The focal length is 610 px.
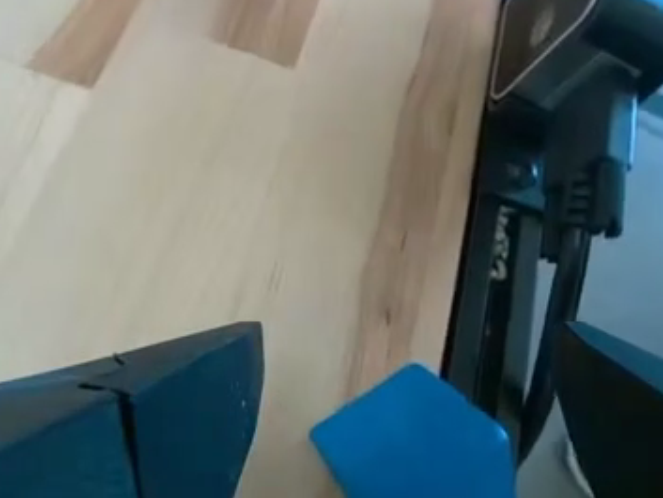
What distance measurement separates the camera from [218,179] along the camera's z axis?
15.2cm

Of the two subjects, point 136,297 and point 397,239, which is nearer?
point 136,297

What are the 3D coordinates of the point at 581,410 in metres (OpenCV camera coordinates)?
(0.039, 0.025, 0.094)

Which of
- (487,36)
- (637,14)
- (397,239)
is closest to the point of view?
(637,14)

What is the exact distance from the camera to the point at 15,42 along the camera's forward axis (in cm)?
15.1

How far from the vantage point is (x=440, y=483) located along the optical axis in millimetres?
122

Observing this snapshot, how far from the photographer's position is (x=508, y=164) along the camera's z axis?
168 mm

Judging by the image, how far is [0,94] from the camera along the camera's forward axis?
0.478 ft

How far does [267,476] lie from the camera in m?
0.130

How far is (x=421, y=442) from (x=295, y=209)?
0.208ft

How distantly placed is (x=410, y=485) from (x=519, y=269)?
0.066 metres

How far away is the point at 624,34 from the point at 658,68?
11 mm

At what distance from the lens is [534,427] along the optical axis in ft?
0.474

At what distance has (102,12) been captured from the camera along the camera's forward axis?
16.0cm

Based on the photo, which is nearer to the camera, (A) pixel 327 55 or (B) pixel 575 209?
(B) pixel 575 209

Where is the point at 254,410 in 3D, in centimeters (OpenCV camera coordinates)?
(-1.2, 2.6, 10.0)

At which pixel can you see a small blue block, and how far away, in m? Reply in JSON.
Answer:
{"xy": [412, 465], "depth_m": 0.124}

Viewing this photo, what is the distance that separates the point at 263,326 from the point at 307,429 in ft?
0.082
